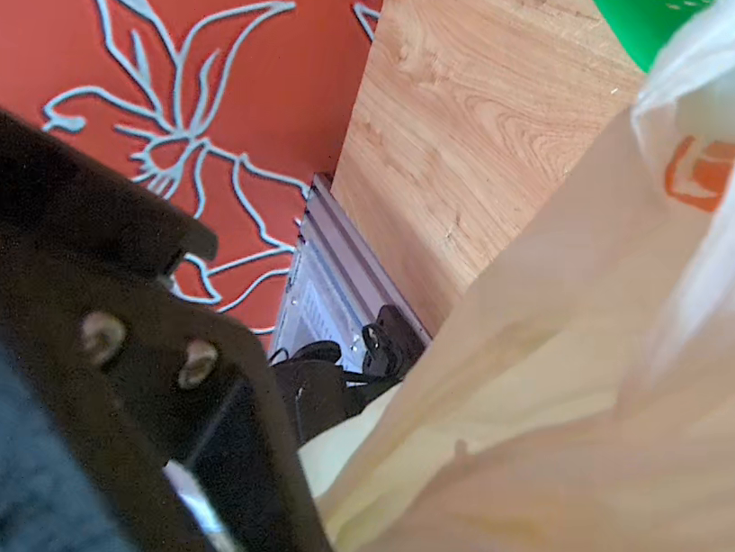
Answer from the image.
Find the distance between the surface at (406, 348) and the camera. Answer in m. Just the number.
0.507

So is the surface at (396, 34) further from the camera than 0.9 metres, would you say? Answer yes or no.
no

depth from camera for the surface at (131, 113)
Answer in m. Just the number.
0.608

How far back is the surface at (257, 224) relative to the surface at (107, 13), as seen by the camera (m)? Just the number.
0.173

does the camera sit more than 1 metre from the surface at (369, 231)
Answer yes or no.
no

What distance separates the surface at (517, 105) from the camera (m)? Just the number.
0.395

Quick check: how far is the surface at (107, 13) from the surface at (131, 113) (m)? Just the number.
0.089

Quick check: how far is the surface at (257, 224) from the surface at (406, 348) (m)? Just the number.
0.289

